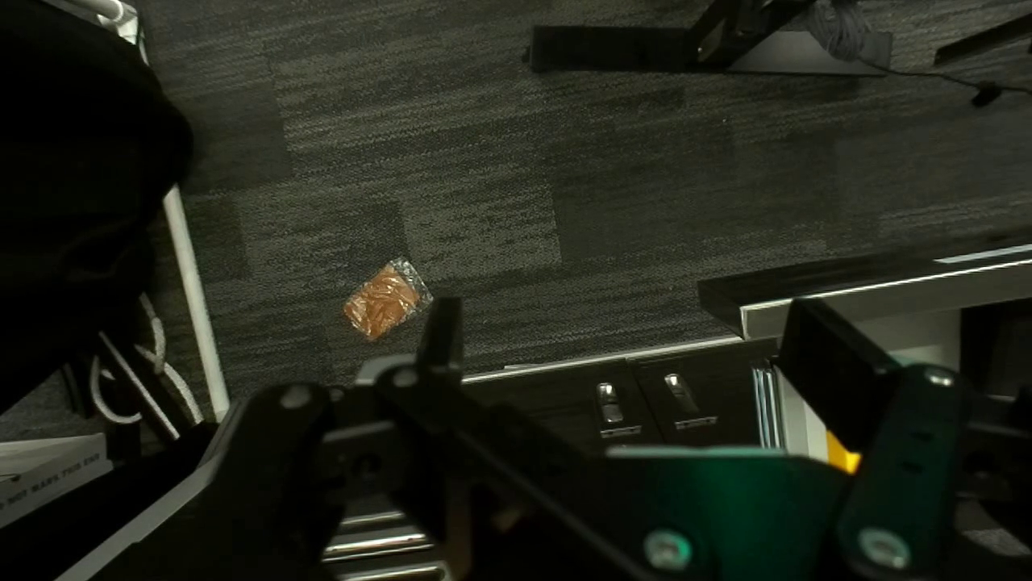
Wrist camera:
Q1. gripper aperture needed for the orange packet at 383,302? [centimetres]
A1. approx. 11.4 centimetres

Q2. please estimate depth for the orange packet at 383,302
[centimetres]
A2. approx. 124.6 centimetres

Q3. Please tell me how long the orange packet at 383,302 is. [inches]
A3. approx. 7.2 inches

